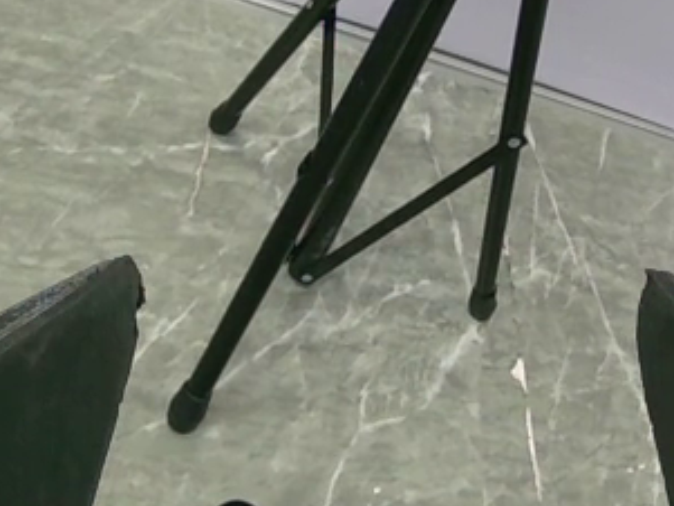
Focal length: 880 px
Estimate the distance that separates the surface at (27, 482) and the surface at (585, 433). Give it in cm. Just the number. Answer: 48.7
Which one is less deep in the scene, the surface at (388, 330) or the surface at (1, 426)? Answer: surface at (1, 426)
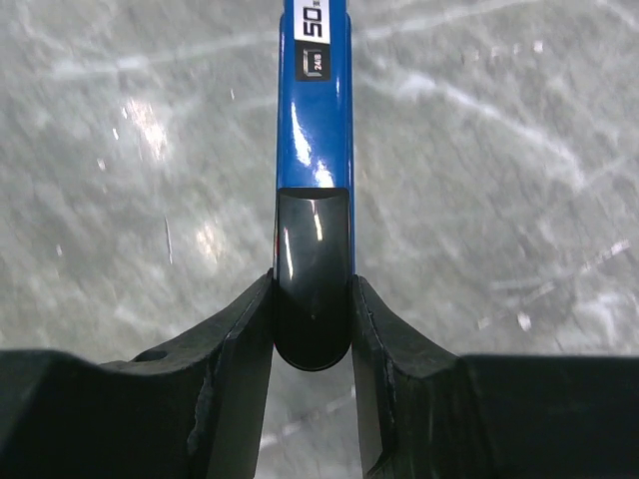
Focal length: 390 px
Estimate the distance that separates the surface at (367, 298) and the surface at (198, 243). Give it in cm. Just the number. Answer: 9.6
Which one is less deep in the scene, the surface at (367, 298) or the surface at (604, 90)? Answer: surface at (367, 298)
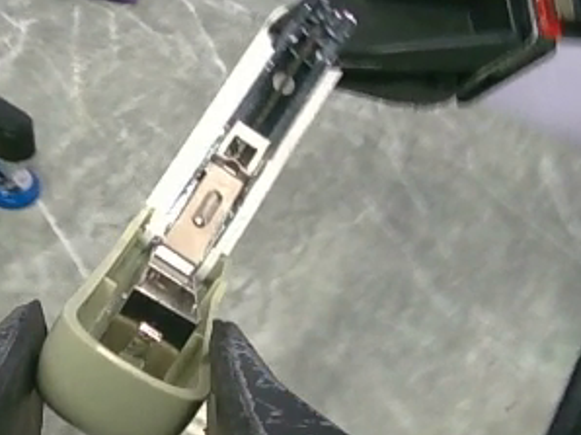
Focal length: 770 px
Estimate the distance that separates the surface at (287, 254) and the surface at (439, 412). Give it in cm. Just the number. Answer: 14.3
Which one is less deep in the scene, the surface at (463, 69) or the surface at (174, 256)? Answer: surface at (174, 256)
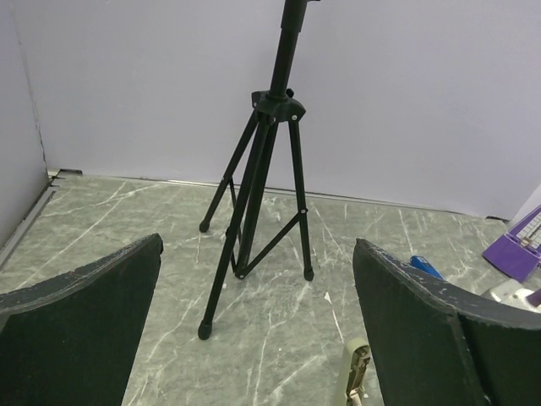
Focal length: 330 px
Estimate the distance that separates the surface at (128, 42) and the surface at (467, 194). Give it in cm. Just the number. Answer: 87.5
Which one is less deep in the scene, the surface at (477, 139) or the surface at (90, 66)? Answer: surface at (90, 66)
